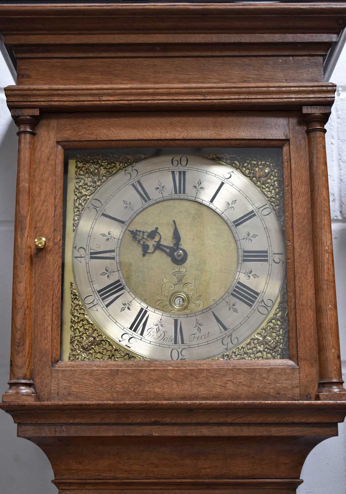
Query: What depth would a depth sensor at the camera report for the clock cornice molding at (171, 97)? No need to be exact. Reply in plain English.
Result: I'd estimate 1.3 metres.
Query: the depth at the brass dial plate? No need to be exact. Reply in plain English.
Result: I'd estimate 1.3 metres.
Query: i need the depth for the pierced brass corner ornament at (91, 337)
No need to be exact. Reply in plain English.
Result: Close to 1.3 metres.
